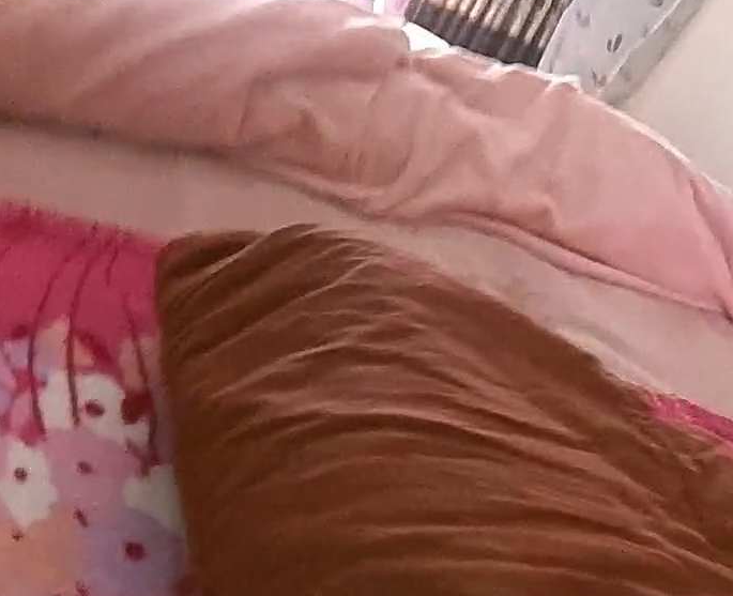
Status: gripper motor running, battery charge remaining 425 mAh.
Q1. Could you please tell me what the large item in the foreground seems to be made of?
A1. It seems to be made of soft, wrinkled fabric.

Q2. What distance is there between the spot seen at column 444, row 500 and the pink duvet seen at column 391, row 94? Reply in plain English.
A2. The vector from the spot seen at column 444, row 500 to the pink duvet seen at column 391, row 94 has a length of 62.2 cm.

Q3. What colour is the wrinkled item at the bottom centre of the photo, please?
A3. It is a reddish brown colour.

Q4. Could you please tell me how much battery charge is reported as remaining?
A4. 425 mAh

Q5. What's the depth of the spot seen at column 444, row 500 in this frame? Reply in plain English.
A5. The photo places the spot seen at column 444, row 500 at a depth of 24.3 cm.

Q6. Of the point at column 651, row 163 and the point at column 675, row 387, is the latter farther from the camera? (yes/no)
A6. No

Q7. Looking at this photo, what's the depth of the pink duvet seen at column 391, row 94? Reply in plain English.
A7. The pink duvet seen at column 391, row 94 has a depth from the camera of 80.1 cm.

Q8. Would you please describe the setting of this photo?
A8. It looks like a bed with soft bedding, probably in a bedroom.

